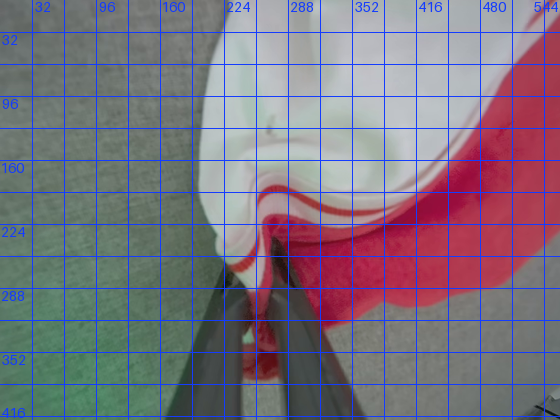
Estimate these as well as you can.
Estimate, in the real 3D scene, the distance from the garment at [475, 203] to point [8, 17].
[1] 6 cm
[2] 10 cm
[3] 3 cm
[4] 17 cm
[4]
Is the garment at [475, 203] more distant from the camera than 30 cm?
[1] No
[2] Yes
[1]
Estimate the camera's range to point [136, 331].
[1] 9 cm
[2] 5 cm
[1]
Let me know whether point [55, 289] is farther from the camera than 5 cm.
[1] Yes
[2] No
[1]
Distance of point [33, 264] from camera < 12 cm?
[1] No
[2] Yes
[2]
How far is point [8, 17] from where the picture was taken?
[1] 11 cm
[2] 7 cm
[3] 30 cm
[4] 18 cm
[2]
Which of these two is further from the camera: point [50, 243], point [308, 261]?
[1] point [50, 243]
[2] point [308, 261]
[2]
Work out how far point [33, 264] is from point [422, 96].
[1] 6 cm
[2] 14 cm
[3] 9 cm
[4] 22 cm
[2]
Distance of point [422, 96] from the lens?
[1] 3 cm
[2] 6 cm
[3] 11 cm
[3]
